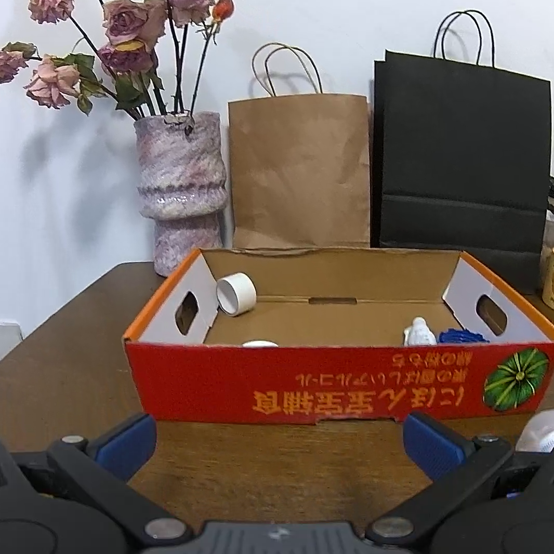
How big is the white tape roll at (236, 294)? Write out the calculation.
Real span ≈ 4.6 cm
Edges: (228, 275), (243, 314)
Span in the image = √((243 - 228)² + (314 - 275)²) = 42 px
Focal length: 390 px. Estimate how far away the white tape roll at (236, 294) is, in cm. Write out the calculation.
Depth = focal length × real span / span in the image = 390 × 4.6 / 42 = 42.7 cm
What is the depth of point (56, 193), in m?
0.633
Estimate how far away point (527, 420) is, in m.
0.264
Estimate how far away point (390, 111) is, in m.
0.434
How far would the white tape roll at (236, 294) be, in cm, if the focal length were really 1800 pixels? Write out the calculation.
Depth = focal length × real span / span in the image = 1800 × 4.6 / 42 = 197.1 cm
